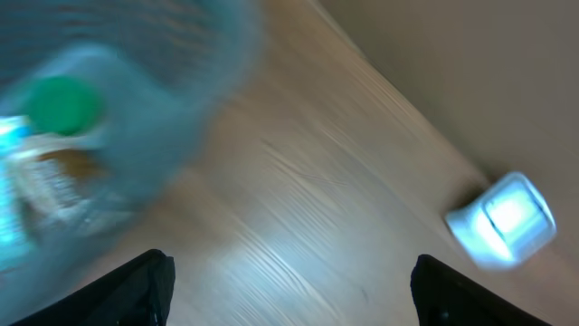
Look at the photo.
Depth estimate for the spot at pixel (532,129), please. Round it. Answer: 0.45 metres
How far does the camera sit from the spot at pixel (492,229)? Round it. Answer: 0.47 metres
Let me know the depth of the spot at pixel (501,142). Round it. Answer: 0.51 metres
